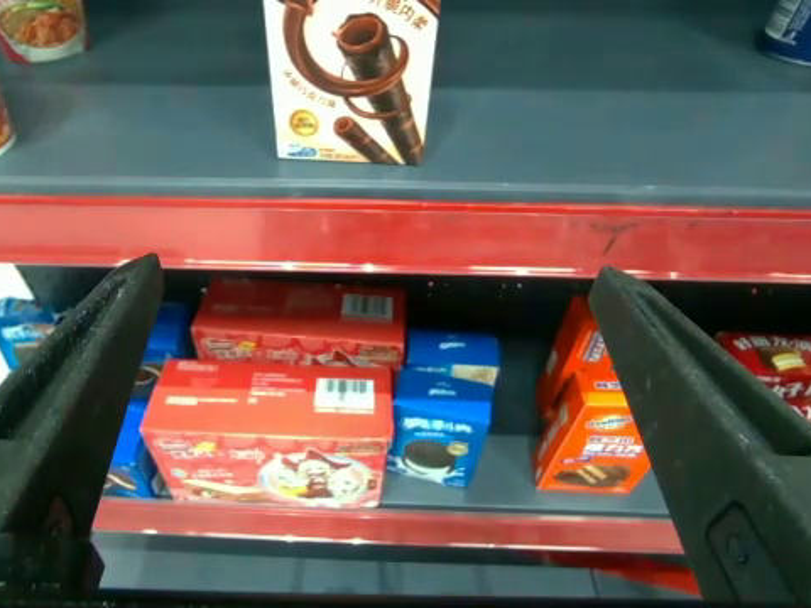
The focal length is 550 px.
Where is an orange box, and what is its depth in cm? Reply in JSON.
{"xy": [590, 456], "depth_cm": 55.8}
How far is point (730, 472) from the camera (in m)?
0.083
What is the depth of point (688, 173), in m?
0.312
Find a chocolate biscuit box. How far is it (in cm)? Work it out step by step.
Location: (350, 44)
Edges: (271, 82), (429, 82)
Apparent size = 429 - 271 = 158 px
Physical size ≈ 8.2 cm
Distance = focal length · physical size / apparent size = 550 · 8.2 / 158 = 28.5 cm
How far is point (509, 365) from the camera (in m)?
0.702
